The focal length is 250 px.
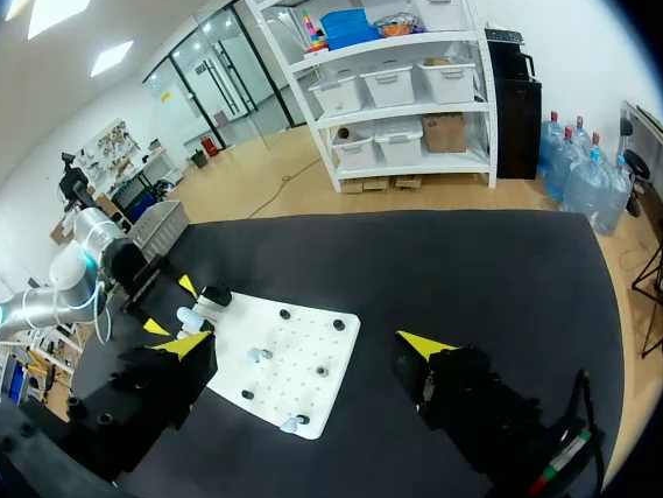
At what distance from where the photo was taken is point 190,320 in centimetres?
30.6

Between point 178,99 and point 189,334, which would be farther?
point 178,99

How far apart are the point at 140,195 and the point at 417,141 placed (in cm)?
375.0

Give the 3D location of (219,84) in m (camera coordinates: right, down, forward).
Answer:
(-1.699, -2.600, 2.941)

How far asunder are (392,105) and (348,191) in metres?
0.734

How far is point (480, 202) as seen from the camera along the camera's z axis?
1.313 metres

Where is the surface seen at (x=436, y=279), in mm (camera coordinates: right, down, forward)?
(134, 38, 293)

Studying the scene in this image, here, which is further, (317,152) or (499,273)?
(317,152)

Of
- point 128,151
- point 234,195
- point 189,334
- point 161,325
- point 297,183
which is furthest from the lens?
point 128,151

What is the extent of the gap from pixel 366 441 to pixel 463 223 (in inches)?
12.50

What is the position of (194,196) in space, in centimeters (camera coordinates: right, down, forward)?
(-181.8, -70.7, 287.0)

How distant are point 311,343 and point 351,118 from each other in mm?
1387

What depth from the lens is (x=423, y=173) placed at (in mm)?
1491

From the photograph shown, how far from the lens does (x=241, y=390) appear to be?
264 millimetres

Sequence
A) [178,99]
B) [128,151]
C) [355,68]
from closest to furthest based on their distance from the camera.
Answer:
1. [355,68]
2. [128,151]
3. [178,99]

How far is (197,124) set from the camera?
3.503 meters

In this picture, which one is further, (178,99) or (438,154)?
(178,99)

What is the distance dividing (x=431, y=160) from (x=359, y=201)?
58.3 cm

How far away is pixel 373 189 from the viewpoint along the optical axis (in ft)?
5.661

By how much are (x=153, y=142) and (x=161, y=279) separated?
4.175 m

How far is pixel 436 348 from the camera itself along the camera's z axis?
0.081 m

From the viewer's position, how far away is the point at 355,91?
4.012 feet

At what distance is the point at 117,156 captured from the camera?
2611 millimetres
